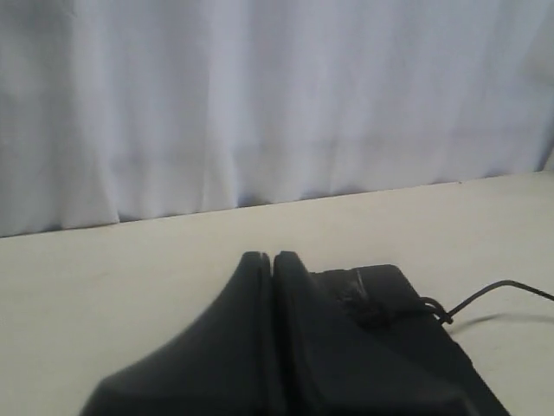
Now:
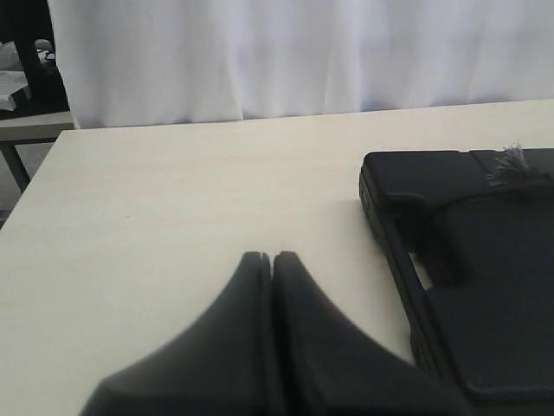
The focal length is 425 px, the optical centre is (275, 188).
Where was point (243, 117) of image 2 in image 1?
[119, 220]
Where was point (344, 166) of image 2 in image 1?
[220, 277]
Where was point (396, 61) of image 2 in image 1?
[266, 164]
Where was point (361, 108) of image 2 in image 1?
[237, 204]
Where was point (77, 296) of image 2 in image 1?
out of view
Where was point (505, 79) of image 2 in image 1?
[359, 174]
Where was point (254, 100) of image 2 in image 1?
[131, 204]
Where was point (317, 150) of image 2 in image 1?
[194, 257]
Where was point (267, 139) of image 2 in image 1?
[144, 247]
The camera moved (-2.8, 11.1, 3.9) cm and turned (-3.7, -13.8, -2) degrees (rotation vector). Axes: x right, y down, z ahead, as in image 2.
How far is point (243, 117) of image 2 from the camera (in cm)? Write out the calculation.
Same point in image 1: (119, 220)
Lens distortion: small
With the camera's turn undone = (119, 220) rotated by (3.7, 13.8, 2) degrees = (227, 188)
Parallax in y = 188 − 117 = 71 px
Pixels from centre = 188 − 188 = 0 px
Depth = (focal length × move down − pixels from centre × move ahead) ÷ parallax = (425 × 11.1 − 0 × 3.9) ÷ 71 = (4717.5 − 0) ÷ 71 = 4717.5 ÷ 71 = 66.4 cm
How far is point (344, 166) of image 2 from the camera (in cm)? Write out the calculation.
Same point in image 1: (220, 277)
Lens distortion: small
With the camera's turn undone = (220, 277) rotated by (3.7, 13.8, 2) degrees = (320, 248)
Parallax in y = 248 − 166 = 82 px
Pixels from centre = 248 − 188 = 60 px
Depth = (focal length × move down − pixels from centre × move ahead) ÷ parallax = (425 × 11.1 − 60 × 3.9) ÷ 82 = (4717.5 − 234) ÷ 82 = 4483.5 ÷ 82 = 54.7 cm
